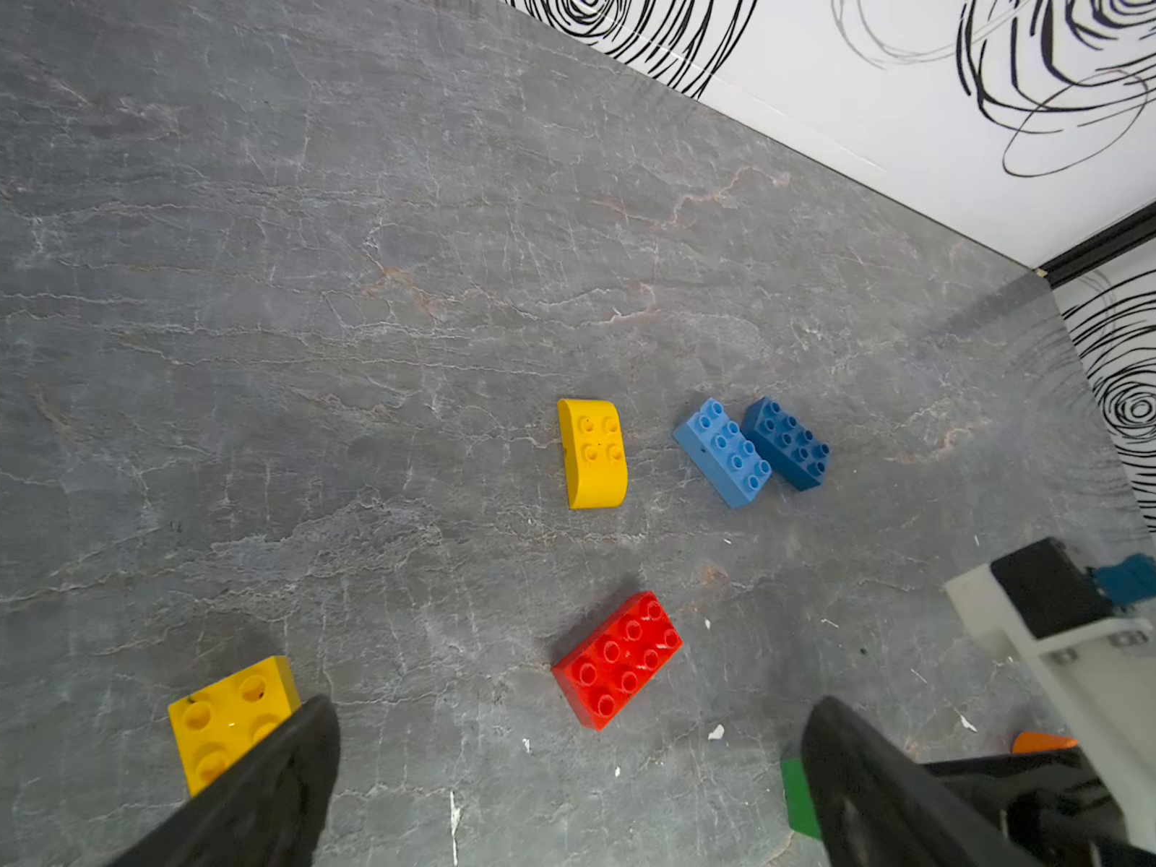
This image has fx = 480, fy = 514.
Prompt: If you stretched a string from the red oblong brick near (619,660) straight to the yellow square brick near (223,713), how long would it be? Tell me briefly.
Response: ~163 millimetres

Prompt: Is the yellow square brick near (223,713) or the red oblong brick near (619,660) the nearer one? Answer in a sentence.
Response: The closer one is the yellow square brick.

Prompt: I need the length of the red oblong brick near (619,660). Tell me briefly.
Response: 66 millimetres, roughly.

